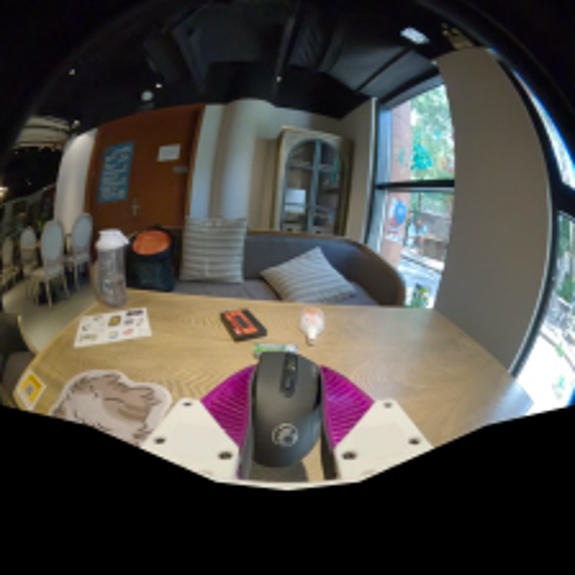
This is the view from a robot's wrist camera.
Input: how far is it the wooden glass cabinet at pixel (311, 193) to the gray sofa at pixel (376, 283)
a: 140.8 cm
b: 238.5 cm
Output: a
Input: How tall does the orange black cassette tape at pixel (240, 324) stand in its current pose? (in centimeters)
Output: 1.6 cm
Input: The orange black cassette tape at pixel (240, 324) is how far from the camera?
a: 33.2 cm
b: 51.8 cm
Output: b
